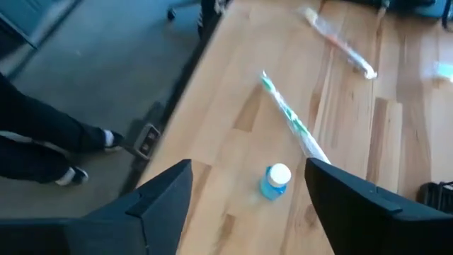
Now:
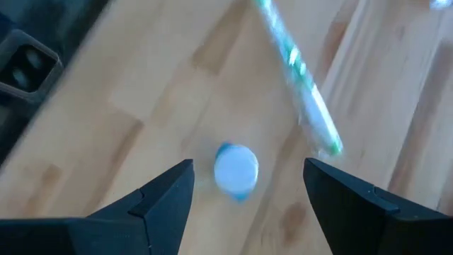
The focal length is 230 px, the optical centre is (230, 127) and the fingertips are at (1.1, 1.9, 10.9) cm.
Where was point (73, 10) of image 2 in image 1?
[163, 105]
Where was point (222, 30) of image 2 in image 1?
[249, 107]
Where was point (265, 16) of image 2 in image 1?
[273, 95]
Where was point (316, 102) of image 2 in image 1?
[311, 141]
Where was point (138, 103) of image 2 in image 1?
[206, 155]
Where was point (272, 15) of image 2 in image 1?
[276, 94]
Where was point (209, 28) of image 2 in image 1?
[241, 106]
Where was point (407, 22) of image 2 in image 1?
[354, 88]
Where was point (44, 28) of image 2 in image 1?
[153, 119]
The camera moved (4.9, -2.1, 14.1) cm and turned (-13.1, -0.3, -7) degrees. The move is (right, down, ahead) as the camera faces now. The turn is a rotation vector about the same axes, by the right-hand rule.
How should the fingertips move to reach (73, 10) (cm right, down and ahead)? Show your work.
Same point in image 1: (163, 105)
Lens distortion: small
With the camera's turn undone = (163, 105) rotated by (13.1, 0.3, 7) degrees = (167, 41)
Disparity in x = 167 - 73 = 94 px
Pixels from centre = 167 - 230 = -63 px
Depth = (focal length · move right - pixels from centre · move ahead) / disparity = (230 · 4.9 - (-63) · 14.1) / 94 = (1127 - (-888.3)) / 94 = 2015.3 / 94 = 21.4 cm
Right of the camera ≈ -14.9 cm
Down from the camera ≈ -10.9 cm
From the fingertips = (right, down, depth) - fingertips = (-14.9, -10.9, 21.4) - (1.1, 1.9, 10.9) = (-16.0, -12.8, 10.5) cm
Between the fingers? no
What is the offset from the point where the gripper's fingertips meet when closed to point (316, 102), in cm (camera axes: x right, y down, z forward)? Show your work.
Same point in image 1: (311, 141)
Lens distortion: small
With the camera's turn undone = (311, 141) rotated by (13.1, 0.3, 7) degrees = (314, 98)
Disparity in y = 98 - 102 = -4 px, too small to triangulate
Depth by eye ≈ 20.4 cm
Right of the camera = (x - centre x) · depth / focal length = (316 - 230) · 20.4 / 230 = 7.6 cm
Down from the camera = (y - centre y) · depth / focal length = (102 - 127) · 20.4 / 230 = -2.2 cm
From the fingertips = (right, down, depth) - fingertips = (7.6, -2.2, 20.4) - (1.1, 1.9, 10.9) = (6.5, -4.1, 9.5) cm
Between the fingers? no
